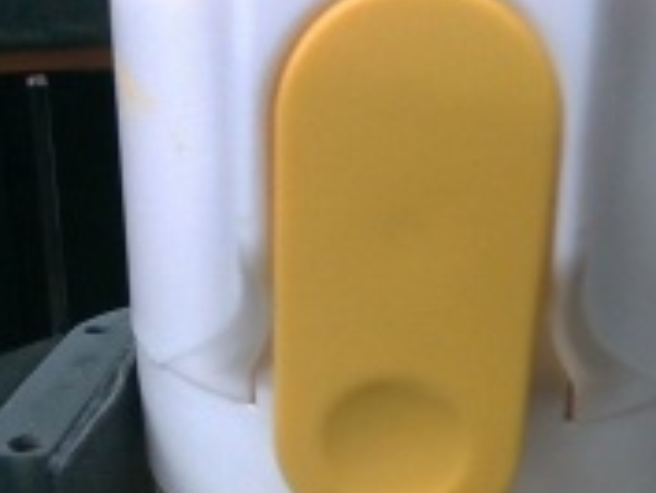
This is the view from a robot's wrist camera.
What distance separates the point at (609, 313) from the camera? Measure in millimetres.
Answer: ~65 millimetres
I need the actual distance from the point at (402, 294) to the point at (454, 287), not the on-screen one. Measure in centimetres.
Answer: ~0.4 centimetres
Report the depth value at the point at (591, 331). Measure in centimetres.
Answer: ~6.5 centimetres
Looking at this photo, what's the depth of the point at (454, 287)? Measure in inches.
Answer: ~2.4 inches
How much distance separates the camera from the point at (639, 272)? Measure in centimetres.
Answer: ~6.5 centimetres
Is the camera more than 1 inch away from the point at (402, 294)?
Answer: yes
